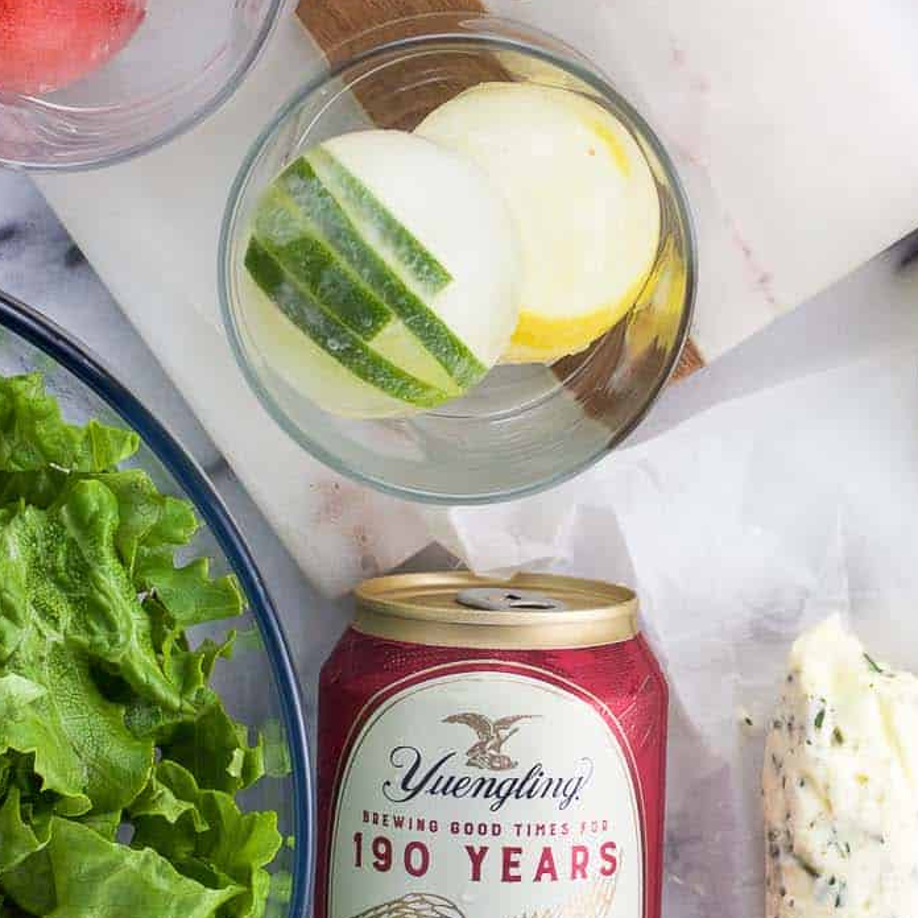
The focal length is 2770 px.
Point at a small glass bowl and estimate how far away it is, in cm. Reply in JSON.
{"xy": [512, 397], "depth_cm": 51.8}
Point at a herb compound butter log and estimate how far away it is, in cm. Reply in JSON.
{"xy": [875, 856], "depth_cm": 51.8}
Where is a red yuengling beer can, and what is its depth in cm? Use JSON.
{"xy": [486, 913], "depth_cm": 50.2}
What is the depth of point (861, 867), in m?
0.52
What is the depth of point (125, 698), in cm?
47.0
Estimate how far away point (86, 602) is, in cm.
46.3
